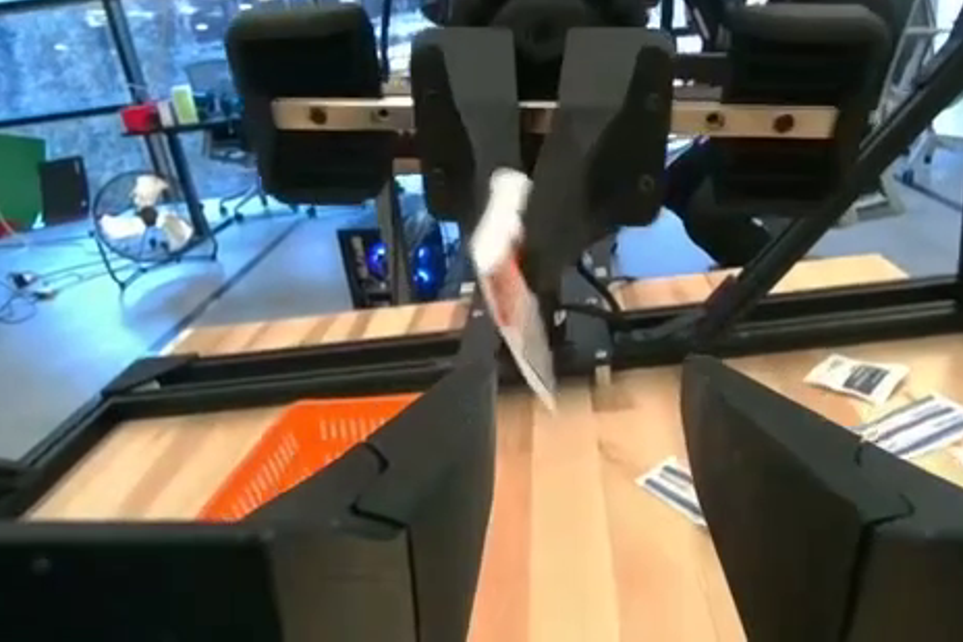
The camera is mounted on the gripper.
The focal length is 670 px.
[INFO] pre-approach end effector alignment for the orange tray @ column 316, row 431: Left by 157 mm and down by 200 mm.
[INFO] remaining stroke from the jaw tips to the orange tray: 295 mm.
